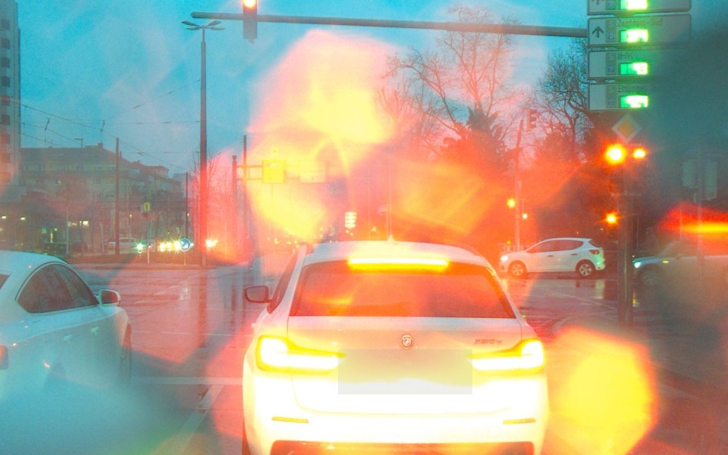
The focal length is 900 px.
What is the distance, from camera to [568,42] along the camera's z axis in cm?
1662

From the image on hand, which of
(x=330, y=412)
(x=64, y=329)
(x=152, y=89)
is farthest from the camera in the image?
(x=152, y=89)

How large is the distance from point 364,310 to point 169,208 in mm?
44934

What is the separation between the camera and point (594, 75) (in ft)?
54.2

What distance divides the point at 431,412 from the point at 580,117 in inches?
500

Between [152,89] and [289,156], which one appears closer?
[152,89]

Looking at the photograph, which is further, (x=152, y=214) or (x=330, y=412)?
(x=152, y=214)

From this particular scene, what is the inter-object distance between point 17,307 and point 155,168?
1554 inches

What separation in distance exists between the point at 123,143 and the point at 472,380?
40745 millimetres

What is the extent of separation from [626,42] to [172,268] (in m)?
31.6

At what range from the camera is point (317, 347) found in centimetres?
486

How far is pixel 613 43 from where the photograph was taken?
1650 cm

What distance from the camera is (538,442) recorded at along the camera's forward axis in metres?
4.83

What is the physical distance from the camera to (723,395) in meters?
9.26

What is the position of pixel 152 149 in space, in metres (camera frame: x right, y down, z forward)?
(-10.32, -3.60, 43.90)

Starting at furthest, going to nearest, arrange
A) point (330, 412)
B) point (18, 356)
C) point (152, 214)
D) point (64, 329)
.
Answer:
point (152, 214) → point (64, 329) → point (18, 356) → point (330, 412)

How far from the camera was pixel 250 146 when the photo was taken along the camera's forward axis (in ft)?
226

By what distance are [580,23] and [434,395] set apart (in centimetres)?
1289

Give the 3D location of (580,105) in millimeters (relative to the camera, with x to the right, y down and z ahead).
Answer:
(3946, -2132, 16632)

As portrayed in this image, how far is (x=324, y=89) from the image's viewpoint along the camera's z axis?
68.8m

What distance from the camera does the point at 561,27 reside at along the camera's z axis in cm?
1657

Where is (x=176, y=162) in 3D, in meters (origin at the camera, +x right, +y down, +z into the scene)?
(-9.23, -3.04, 44.23)
